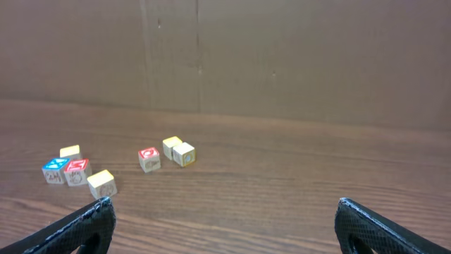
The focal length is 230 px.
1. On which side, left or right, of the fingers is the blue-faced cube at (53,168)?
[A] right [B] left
B
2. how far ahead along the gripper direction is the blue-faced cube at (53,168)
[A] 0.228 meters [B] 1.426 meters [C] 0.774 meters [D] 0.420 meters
A
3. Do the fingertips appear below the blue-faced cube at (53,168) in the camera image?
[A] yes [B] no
A
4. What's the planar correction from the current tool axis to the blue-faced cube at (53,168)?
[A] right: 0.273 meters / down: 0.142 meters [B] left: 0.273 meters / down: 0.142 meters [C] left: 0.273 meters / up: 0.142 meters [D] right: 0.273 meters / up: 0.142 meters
B
